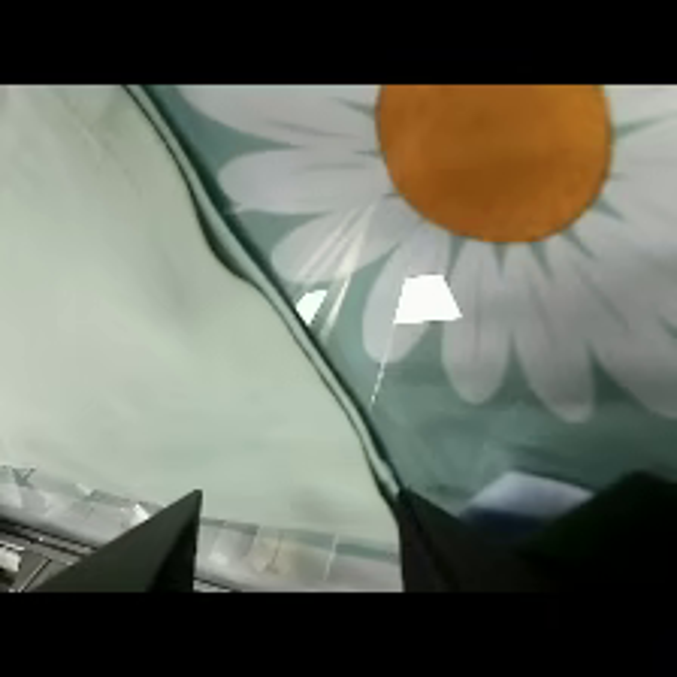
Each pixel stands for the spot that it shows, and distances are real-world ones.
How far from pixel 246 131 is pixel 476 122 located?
0.051 metres

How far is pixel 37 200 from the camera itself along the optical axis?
0.204 metres

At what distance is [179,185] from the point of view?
0.172 m

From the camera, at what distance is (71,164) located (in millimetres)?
186

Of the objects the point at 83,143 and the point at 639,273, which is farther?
the point at 83,143

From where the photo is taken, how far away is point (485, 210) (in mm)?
135

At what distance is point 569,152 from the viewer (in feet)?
0.387

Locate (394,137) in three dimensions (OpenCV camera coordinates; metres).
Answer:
(0.019, -0.046, 0.133)

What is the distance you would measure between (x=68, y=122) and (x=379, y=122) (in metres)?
0.086

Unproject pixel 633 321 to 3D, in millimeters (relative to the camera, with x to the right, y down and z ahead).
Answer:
(68, -11, 139)

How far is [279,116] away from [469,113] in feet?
0.133

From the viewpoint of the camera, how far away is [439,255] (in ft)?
0.489

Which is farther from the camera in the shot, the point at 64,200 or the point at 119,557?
the point at 64,200

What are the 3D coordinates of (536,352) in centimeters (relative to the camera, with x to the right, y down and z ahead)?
(5.5, -0.5, 15.7)

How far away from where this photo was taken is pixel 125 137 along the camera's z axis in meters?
0.169

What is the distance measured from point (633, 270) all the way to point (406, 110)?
0.170 feet

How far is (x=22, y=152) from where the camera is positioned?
19.1cm

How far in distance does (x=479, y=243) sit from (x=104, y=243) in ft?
0.375

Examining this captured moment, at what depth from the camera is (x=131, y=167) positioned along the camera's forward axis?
0.577 feet
